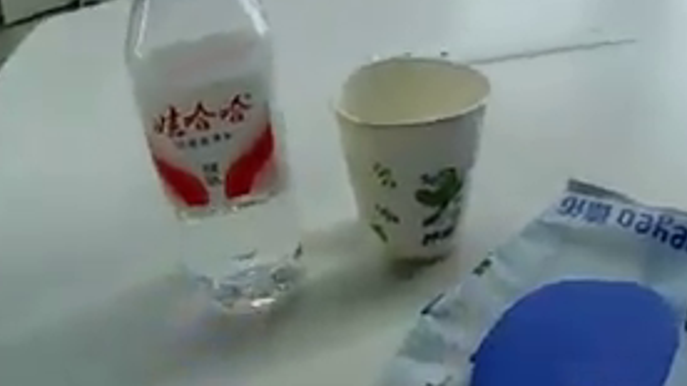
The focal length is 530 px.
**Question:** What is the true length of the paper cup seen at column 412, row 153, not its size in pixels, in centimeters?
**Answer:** 9.6 centimeters

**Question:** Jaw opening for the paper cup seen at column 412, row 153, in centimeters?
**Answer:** 5.6 centimeters

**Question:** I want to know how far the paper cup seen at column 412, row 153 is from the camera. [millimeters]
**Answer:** 209 millimeters

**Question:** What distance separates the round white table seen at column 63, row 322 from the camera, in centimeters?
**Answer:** 21.5 centimeters

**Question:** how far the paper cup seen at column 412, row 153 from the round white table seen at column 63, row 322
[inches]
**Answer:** 7.6 inches

